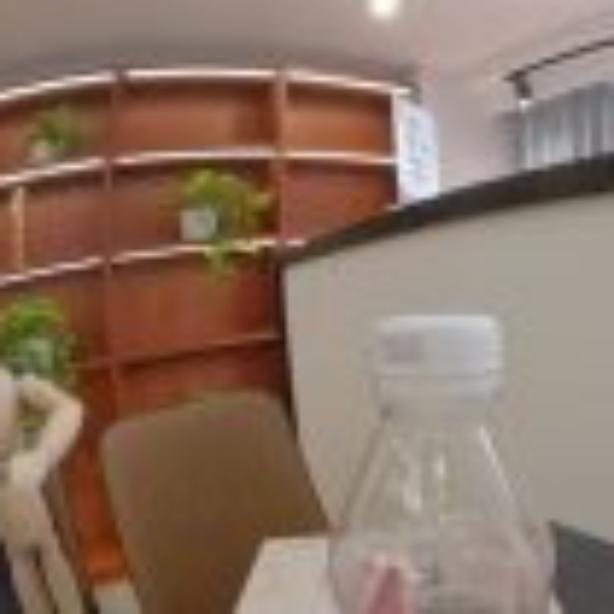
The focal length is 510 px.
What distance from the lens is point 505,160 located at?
2785 mm

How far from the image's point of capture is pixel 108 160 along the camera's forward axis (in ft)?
6.712

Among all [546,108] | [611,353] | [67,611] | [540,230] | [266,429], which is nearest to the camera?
[67,611]

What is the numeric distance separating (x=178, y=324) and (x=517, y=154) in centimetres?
209.2

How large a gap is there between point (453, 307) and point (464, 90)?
2.458 m

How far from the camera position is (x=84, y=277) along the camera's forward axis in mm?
2133

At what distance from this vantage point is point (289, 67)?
2.390 metres

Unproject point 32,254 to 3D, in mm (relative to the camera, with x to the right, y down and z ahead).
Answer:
(-1246, -305, 2024)

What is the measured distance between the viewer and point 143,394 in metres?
2.205

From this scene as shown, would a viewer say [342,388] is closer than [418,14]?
Yes

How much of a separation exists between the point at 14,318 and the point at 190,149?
1025 mm

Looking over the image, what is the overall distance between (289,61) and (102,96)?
0.959 metres

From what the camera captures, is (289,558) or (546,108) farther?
(546,108)

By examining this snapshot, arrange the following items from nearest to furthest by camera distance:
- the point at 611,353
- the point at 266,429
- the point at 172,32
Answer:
the point at 611,353 < the point at 266,429 < the point at 172,32

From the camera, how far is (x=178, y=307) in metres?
2.303

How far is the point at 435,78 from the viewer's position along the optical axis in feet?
8.581

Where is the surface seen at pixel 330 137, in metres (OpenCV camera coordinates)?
(0.080, -0.905, 2.624)

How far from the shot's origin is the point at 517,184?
560 millimetres

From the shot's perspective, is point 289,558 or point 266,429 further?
point 266,429

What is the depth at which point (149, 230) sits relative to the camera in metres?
2.242

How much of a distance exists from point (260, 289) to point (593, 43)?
200.3 centimetres

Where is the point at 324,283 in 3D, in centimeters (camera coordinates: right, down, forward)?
(3.4, -4.9, 106.5)

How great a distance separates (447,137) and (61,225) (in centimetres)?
197.0
